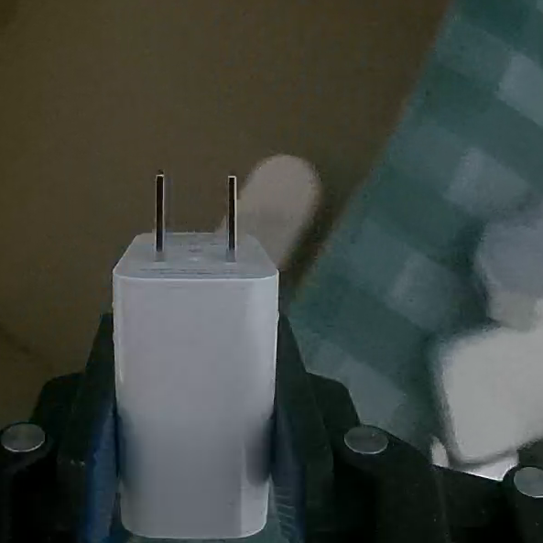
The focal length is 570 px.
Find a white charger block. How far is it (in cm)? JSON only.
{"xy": [194, 308], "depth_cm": 9.4}
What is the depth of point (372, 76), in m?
0.275
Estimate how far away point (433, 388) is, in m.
0.245
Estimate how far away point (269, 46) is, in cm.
29.0
